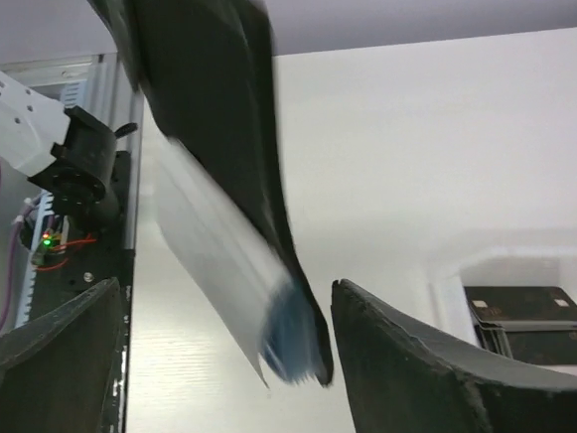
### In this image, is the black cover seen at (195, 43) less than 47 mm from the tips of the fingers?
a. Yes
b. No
b

